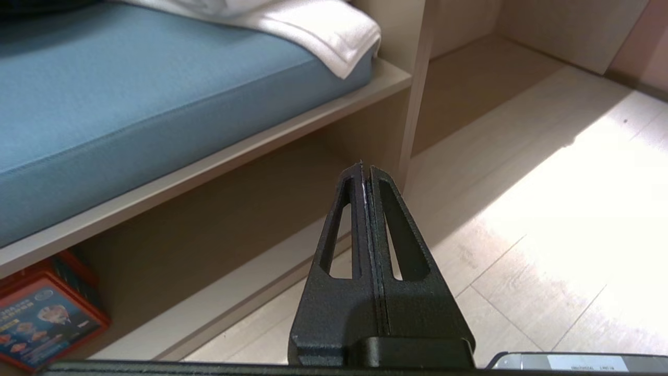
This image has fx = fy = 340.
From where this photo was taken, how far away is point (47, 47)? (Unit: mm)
466 mm.
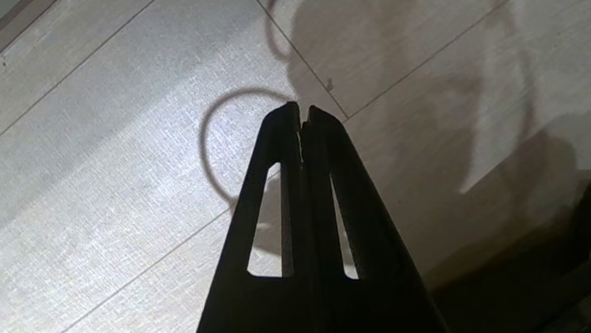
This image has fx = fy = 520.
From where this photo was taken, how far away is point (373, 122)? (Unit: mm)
493 mm.
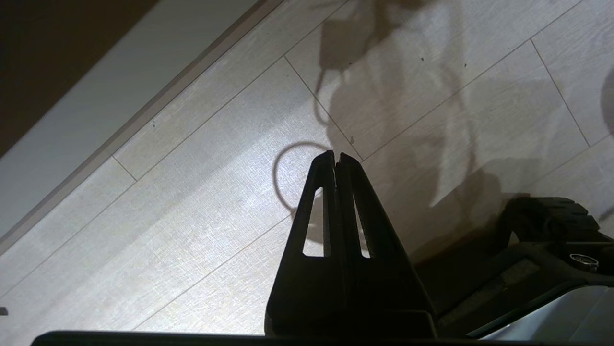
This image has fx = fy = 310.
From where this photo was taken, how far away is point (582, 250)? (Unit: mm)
321 mm.
